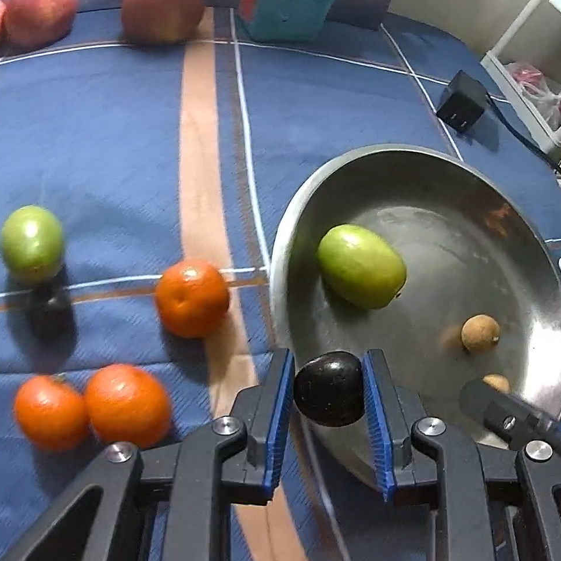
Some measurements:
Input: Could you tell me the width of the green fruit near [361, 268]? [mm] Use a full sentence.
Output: The real width of the green fruit near [361, 268] is roughly 49 mm.
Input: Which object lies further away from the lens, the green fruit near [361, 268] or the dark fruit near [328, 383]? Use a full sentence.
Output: Of the pair the green fruit near [361, 268] and the dark fruit near [328, 383], the one farther out is the green fruit.
